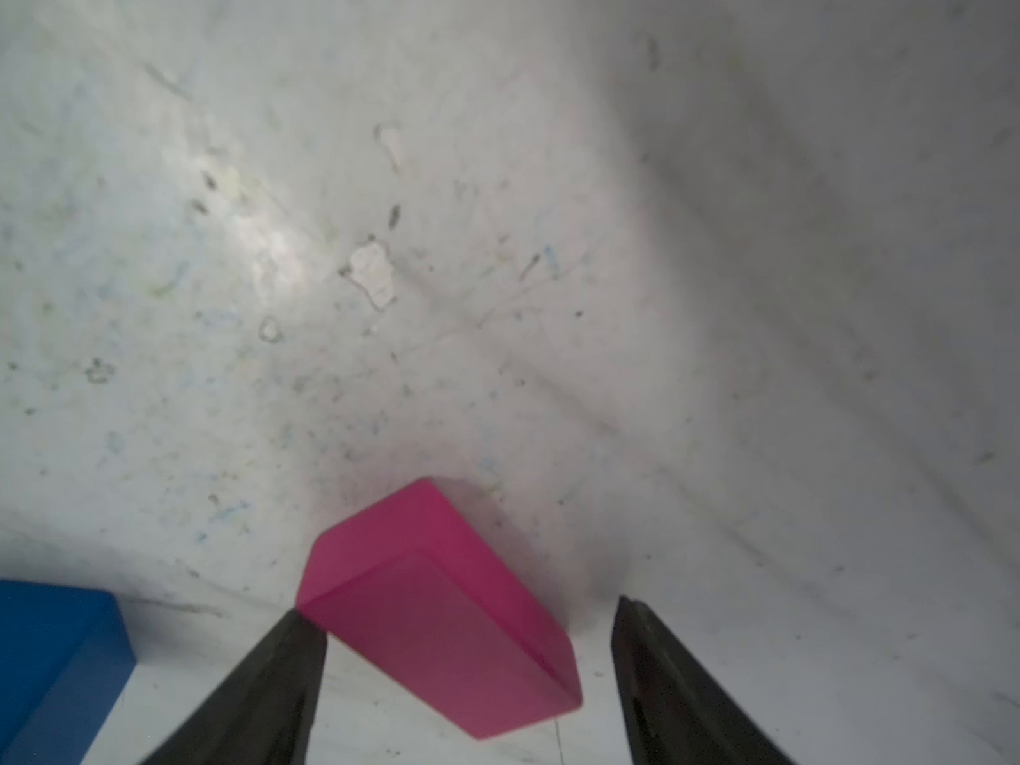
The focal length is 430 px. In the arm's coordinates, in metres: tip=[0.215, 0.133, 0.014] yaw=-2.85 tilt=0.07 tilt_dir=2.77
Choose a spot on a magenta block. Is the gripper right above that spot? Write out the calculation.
Magenta block: pixel (433, 565)
Going straight down, the gripper lands at: (472, 629)
Gap right in the image ≈ -0.008 m
Gap up in the image ≈ 0.030 m
Image right, in the arm's axes = (cos(yaw), sin(yaw)) = (cos(-2.85), sin(-2.85)) = (-0.958, -0.287)
Image up, in the arm's axes = (-sin(yaw), cos(yaw)) = (0.287, -0.958)
Move = gap right × image right + gap up × image up = -0.008 × (-0.958, -0.287) + 0.030 × (0.287, -0.958) = (0.016, -0.026) m
Goal = tip + move = (0.215, 0.133) + (0.016, -0.026) = (0.231, 0.107) m
Length of the move = √(0.016² + (-0.026)²) = 0.031 m
Lined up (within 0.02 m)? 0.031 ≥ 0.02, so no
